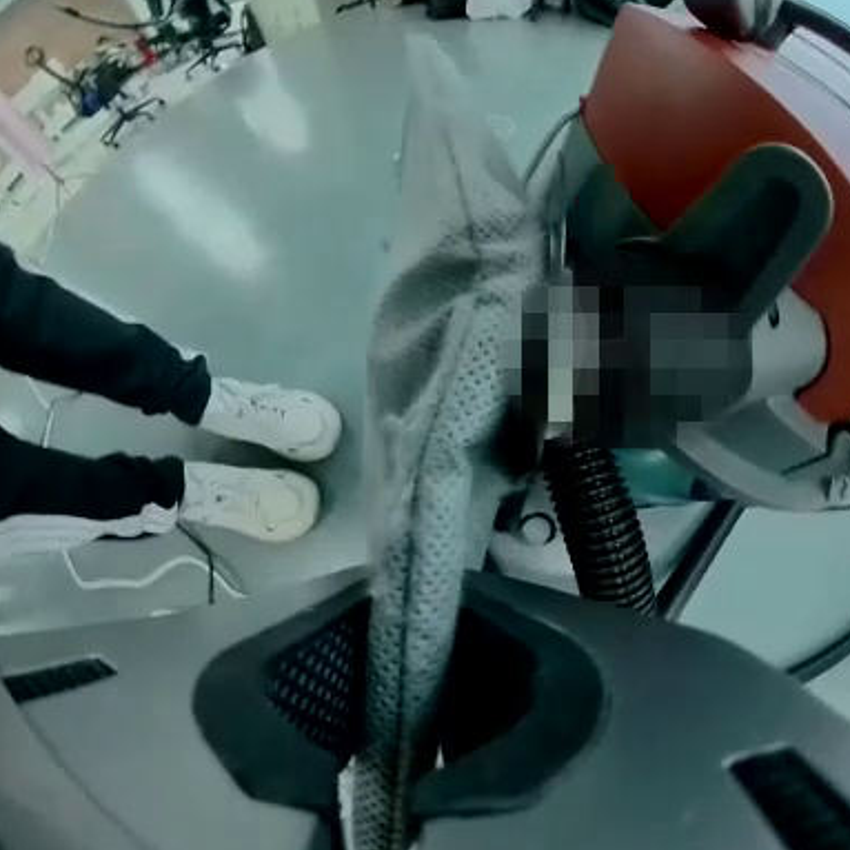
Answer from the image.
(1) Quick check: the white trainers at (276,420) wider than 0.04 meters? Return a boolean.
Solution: True
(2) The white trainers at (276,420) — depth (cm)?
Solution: 44.2 centimeters
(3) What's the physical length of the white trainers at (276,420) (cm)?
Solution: 18.3 centimeters
